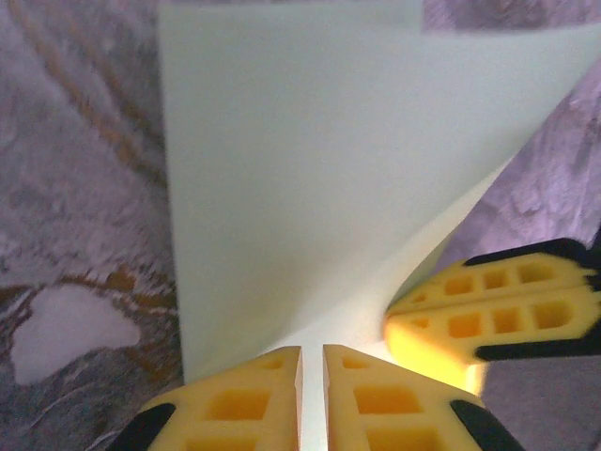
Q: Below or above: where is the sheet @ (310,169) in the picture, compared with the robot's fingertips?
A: In the picture, the sheet @ (310,169) is above the robot's fingertips.
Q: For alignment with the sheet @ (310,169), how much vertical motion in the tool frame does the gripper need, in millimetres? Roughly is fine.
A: Approximately 43 millimeters up.
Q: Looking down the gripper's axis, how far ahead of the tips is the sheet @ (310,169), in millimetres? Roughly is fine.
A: Around 26 millimeters to go.
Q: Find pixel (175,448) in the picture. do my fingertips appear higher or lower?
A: In the picture, the fingertips appear higher than pixel (175,448).
